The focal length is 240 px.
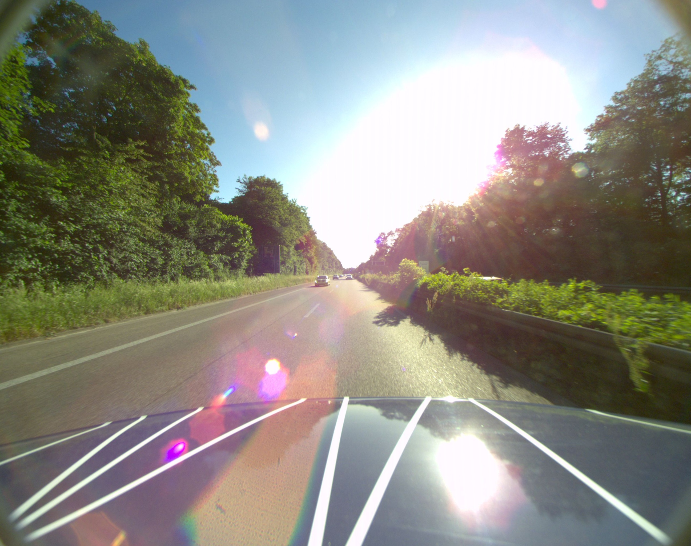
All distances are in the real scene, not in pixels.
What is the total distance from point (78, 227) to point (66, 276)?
7.21 ft

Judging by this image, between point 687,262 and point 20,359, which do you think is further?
point 687,262

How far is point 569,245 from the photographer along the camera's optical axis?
2462cm

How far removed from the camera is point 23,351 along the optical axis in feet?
19.6

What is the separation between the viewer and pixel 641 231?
58.2 feet

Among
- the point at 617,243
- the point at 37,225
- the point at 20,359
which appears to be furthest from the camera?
the point at 617,243

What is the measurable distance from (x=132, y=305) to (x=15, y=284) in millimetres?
3501

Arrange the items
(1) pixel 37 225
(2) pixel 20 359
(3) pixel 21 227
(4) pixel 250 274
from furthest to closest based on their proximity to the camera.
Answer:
(4) pixel 250 274 → (1) pixel 37 225 → (3) pixel 21 227 → (2) pixel 20 359

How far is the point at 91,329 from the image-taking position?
25.6ft

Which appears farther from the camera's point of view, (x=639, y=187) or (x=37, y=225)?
(x=639, y=187)

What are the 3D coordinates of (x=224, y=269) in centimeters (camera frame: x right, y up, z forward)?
(-1215, 61, 2400)

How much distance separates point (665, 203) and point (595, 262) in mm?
18490

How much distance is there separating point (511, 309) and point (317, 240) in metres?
71.4

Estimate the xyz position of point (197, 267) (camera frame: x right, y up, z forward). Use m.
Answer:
(-11.34, 0.65, 18.48)

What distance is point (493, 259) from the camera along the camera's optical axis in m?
31.2

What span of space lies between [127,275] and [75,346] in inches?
344

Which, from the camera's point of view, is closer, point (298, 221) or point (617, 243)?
point (617, 243)

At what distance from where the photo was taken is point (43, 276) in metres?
9.43

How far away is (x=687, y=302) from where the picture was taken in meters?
12.1

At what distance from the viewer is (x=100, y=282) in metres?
11.8

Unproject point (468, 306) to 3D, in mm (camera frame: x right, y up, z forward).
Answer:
(2912, -744, 5824)

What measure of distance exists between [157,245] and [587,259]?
1285 inches

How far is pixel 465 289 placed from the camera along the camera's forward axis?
7151 mm
